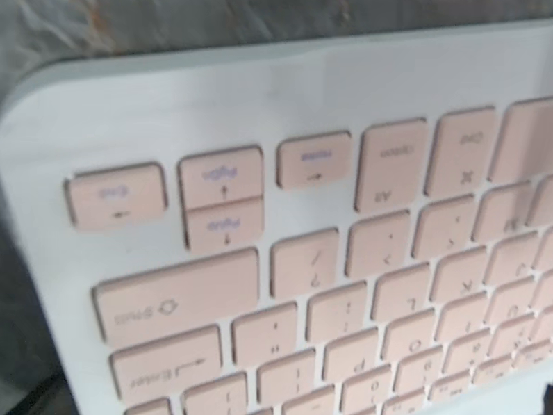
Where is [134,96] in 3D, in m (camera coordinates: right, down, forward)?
(-0.020, -0.015, 0.067)

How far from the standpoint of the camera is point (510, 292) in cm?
12.7

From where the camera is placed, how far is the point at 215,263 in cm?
8.9

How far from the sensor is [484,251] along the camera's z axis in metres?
0.112

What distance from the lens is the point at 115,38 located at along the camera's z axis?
0.064 m

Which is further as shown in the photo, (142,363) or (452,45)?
(142,363)

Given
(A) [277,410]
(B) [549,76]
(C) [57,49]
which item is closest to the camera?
(C) [57,49]

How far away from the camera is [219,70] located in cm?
6.8

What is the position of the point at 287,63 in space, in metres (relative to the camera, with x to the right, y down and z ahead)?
(0.002, -0.021, 0.071)

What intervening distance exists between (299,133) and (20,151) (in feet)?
0.135

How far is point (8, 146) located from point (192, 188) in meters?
0.026

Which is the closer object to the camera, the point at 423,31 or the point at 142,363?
the point at 423,31

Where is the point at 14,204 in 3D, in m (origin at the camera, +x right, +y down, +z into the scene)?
(-0.038, -0.001, 0.071)

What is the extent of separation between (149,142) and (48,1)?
22 millimetres

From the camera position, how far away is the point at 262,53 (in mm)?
70

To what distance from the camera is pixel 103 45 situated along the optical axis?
64 millimetres

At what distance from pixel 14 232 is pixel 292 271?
0.049m

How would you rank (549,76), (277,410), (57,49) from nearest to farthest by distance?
(57,49) → (549,76) → (277,410)

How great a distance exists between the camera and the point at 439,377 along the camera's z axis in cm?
14.1

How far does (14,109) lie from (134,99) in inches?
0.60

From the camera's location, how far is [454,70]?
0.263ft

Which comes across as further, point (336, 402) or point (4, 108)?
point (336, 402)

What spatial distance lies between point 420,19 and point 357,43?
0.013 m
